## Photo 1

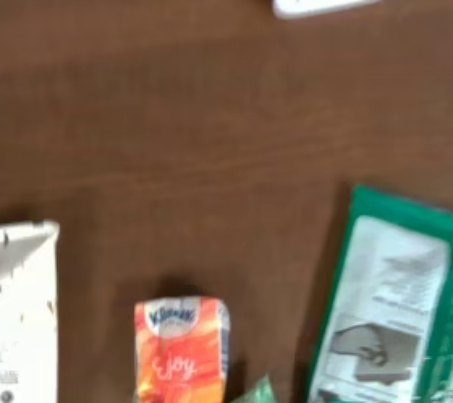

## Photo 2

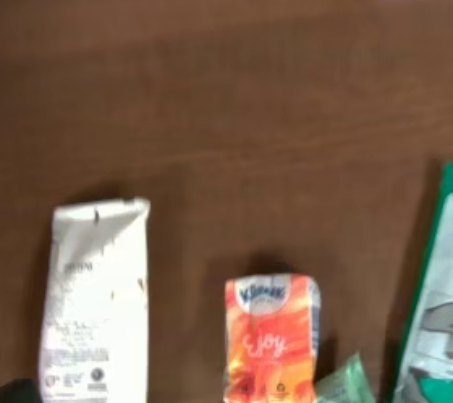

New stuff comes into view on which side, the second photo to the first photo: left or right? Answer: right
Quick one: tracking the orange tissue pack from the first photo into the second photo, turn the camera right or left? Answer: right
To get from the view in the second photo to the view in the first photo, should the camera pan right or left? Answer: right
